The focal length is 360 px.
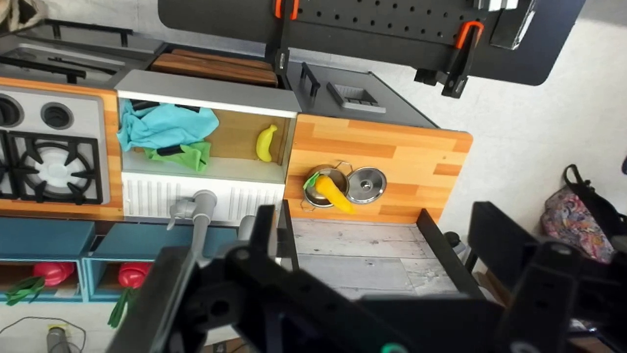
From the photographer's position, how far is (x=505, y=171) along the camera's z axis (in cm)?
153.3

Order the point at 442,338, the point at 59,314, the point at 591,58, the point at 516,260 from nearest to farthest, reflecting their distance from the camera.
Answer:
the point at 442,338 < the point at 516,260 < the point at 591,58 < the point at 59,314

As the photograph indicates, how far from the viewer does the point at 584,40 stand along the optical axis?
51.73 inches

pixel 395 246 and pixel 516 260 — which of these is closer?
pixel 516 260

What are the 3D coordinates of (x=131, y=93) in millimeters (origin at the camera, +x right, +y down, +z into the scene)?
(-352, -162, 694)

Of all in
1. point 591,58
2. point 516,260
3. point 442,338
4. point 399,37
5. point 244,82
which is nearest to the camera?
point 442,338

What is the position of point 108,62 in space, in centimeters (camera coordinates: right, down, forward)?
(-50.9, -28.5, 89.0)

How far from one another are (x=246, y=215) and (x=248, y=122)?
20.9 centimetres

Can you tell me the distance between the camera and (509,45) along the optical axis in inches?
21.45

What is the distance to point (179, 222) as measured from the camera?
0.773 metres

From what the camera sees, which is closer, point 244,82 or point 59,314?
point 244,82

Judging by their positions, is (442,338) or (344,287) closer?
(442,338)

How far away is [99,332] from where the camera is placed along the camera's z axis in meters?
1.670

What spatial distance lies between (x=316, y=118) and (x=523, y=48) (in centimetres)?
36.8

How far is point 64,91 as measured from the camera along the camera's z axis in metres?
0.640

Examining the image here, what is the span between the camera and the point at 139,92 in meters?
0.699

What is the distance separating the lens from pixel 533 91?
1375 mm

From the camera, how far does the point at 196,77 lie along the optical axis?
2.755ft

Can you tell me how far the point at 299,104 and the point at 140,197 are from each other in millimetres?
386

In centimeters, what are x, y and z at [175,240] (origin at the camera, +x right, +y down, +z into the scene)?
(-28.1, 12.8, 72.9)

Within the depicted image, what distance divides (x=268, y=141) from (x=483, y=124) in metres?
0.976

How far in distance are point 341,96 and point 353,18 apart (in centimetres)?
33.1

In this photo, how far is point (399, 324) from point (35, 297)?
751 millimetres
